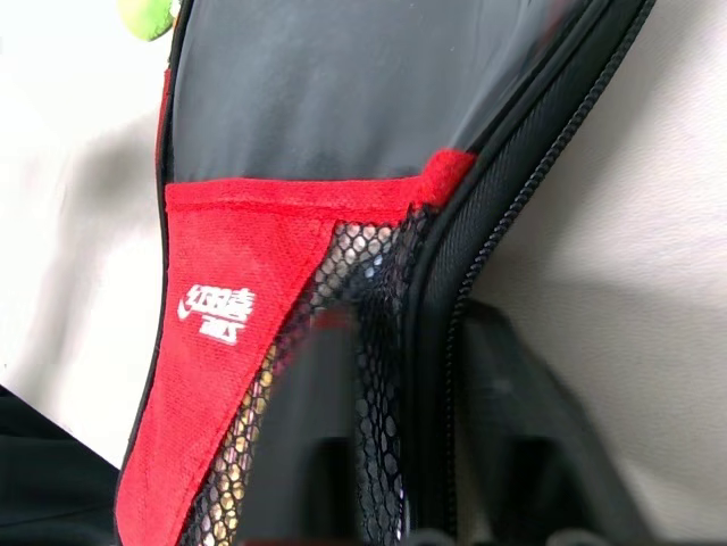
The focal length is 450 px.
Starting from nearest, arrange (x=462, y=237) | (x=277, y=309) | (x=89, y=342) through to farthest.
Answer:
(x=462, y=237)
(x=277, y=309)
(x=89, y=342)

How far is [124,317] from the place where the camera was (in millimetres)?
232

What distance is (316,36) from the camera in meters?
0.127

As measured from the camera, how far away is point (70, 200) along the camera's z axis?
0.300 metres

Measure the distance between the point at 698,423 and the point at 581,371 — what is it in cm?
2.0

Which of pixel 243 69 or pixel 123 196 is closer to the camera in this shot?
pixel 243 69

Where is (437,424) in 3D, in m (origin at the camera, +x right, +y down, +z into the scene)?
(0.014, 0.027, 0.079)

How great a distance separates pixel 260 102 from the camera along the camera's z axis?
0.454ft

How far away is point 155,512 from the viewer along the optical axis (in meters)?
0.124

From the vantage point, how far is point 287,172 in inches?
5.00

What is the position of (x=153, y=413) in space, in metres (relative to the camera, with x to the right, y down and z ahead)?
(-0.061, 0.042, 0.134)

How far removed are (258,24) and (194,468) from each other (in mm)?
132

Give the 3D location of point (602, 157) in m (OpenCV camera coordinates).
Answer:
(0.051, -0.024, 0.092)

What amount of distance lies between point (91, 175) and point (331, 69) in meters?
0.231

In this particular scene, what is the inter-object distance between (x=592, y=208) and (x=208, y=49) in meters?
0.134

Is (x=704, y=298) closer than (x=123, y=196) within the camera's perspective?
Yes

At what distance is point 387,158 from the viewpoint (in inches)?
4.16

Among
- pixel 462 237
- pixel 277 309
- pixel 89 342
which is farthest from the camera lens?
pixel 89 342

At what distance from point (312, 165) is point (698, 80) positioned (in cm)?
8.6

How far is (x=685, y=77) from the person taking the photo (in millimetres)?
86

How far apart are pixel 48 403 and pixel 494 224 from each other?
0.289 meters

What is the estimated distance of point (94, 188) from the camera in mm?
280

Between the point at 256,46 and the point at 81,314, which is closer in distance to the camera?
the point at 256,46
